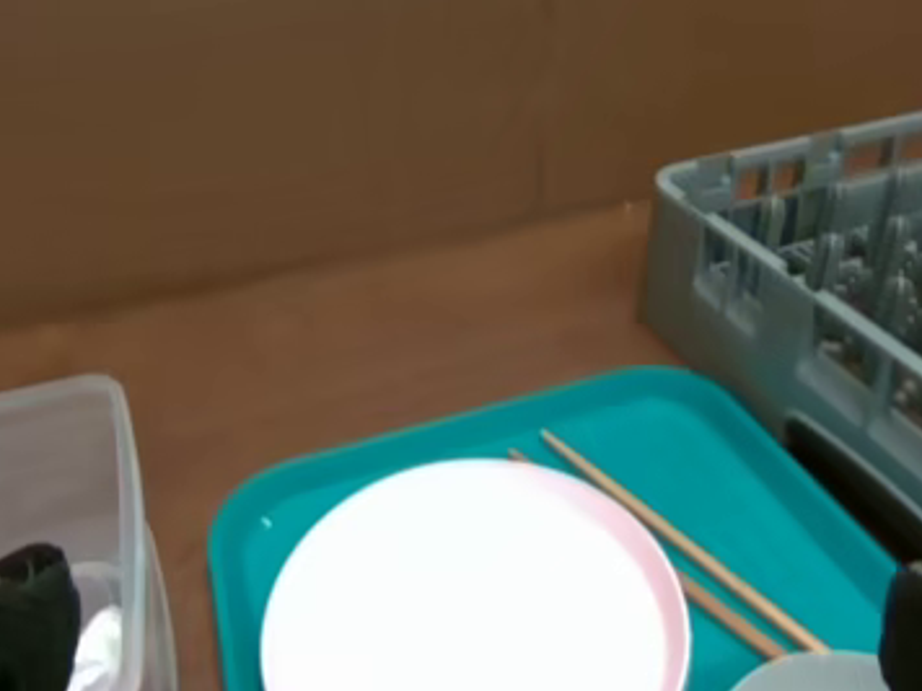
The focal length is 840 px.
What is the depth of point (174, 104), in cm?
56.8
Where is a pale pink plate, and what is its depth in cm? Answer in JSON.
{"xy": [477, 614], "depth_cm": 38.9}
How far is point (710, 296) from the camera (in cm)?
51.9
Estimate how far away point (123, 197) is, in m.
0.587
